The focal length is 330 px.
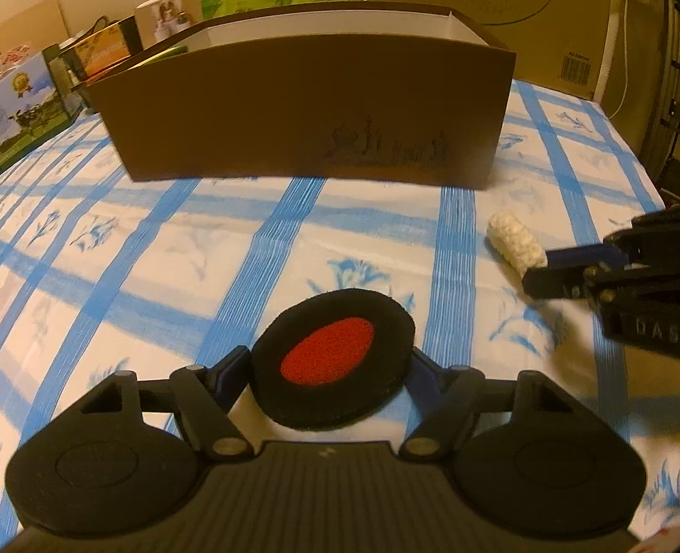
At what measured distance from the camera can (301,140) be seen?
229mm

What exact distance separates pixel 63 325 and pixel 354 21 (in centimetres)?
45.0

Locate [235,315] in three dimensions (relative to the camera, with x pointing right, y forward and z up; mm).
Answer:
(-60, 184, -23)

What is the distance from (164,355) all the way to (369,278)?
13.0 cm

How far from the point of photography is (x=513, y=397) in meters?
0.088

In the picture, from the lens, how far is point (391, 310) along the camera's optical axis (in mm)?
155

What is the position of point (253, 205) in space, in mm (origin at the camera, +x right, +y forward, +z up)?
(-66, 241, 54)

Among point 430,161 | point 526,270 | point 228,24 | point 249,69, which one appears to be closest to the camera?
point 526,270

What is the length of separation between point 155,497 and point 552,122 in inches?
18.67

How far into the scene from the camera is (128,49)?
42.6 centimetres

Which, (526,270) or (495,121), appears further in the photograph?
(495,121)

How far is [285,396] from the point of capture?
133 mm

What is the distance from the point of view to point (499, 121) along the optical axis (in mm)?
189

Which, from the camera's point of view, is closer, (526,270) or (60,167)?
(526,270)

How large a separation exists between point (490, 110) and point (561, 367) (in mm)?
168

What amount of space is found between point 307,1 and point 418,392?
548mm

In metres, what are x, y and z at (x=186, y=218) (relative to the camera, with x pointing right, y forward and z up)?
(-0.121, 0.239, 0.046)

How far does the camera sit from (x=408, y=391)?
13.7 centimetres

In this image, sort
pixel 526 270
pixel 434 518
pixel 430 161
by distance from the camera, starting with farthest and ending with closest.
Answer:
1. pixel 430 161
2. pixel 526 270
3. pixel 434 518

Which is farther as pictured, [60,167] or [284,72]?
[60,167]

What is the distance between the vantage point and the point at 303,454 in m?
0.059

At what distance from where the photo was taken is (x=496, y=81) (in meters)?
0.167

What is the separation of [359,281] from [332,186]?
3.62 inches
